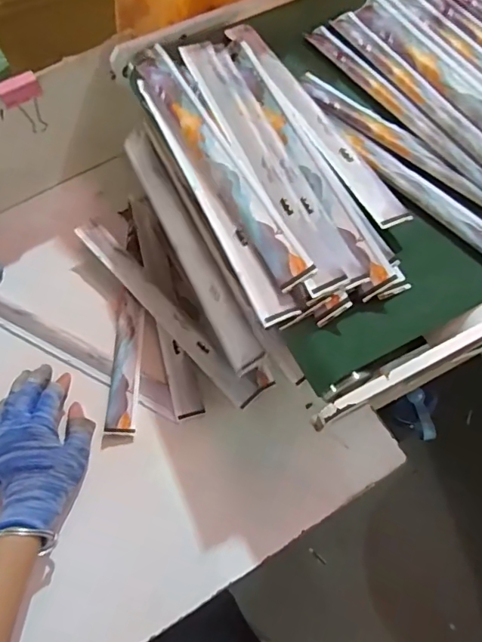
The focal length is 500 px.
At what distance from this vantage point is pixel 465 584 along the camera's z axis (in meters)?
0.860

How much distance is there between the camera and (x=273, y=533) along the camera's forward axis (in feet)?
1.521

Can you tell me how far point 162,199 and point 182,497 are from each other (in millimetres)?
292

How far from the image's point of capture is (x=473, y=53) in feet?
1.594

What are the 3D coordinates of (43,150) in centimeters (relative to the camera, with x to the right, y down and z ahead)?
(-23.3, -20.1, 58.3)

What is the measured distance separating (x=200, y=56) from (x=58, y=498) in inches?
16.79

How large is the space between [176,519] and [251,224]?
28.8cm

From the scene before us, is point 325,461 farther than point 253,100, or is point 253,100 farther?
point 325,461

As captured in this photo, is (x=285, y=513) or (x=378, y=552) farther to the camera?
(x=378, y=552)

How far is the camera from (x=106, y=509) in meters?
0.477

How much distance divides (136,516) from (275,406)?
171mm

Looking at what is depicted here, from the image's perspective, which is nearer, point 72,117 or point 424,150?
point 424,150

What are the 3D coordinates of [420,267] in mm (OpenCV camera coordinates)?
(143, -42, 394)

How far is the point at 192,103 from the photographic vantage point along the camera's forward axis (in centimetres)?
44.5

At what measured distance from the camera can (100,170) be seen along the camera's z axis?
0.638 m

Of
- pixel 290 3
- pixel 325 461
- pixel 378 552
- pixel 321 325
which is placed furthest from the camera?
pixel 378 552

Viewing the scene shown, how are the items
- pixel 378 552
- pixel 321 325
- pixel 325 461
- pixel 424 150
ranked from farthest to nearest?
pixel 378 552, pixel 325 461, pixel 424 150, pixel 321 325

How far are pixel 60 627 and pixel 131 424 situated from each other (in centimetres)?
18.5

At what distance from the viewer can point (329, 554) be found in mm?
869

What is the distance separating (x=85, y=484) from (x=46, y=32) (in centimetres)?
112.1

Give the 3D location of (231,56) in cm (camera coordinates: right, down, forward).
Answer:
(-0.9, -25.2, 47.0)

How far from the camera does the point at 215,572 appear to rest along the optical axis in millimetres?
453

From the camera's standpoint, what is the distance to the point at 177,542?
0.468 meters
